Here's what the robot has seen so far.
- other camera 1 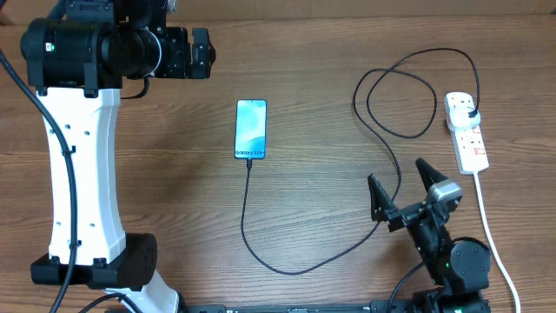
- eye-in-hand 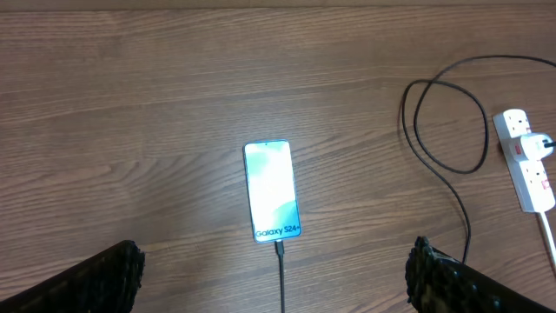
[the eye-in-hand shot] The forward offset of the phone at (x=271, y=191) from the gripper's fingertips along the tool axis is 312 millimeters.
